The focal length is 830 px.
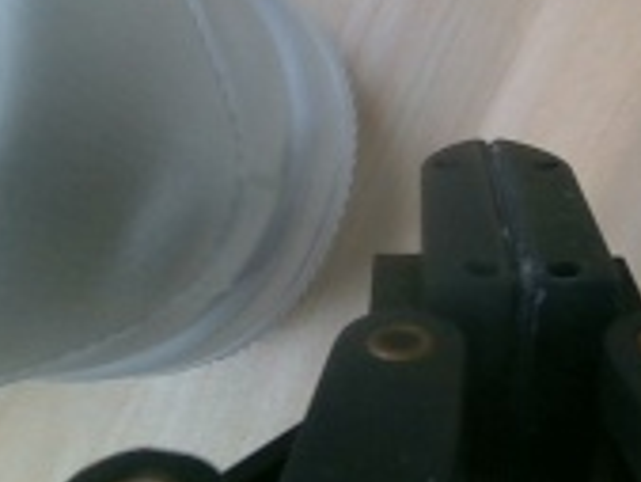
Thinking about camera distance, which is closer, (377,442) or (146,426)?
(377,442)

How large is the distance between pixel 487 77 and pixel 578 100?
0.020 metres

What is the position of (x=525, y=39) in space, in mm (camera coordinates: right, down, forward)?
(45, -44, 173)

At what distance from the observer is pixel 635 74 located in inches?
6.62

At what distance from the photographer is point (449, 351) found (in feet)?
0.228

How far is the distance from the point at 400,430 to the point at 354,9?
0.136m

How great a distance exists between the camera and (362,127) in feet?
0.597

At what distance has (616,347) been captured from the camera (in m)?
0.069

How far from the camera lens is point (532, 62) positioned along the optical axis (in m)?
0.173

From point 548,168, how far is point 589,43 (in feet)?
0.293

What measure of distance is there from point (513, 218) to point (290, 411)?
0.114 meters

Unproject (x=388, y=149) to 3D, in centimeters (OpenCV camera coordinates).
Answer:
(1.5, -2.0, 18.1)

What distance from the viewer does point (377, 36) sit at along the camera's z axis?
0.180 m

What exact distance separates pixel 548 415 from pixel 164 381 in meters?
0.130

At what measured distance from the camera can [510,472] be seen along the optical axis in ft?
0.263

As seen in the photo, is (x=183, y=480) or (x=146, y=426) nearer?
(x=183, y=480)

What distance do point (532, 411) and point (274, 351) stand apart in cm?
11.5

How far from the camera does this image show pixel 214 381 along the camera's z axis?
192 mm

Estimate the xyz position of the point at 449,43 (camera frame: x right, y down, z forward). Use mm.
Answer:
(29, -43, 177)

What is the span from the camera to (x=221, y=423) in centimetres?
19.2
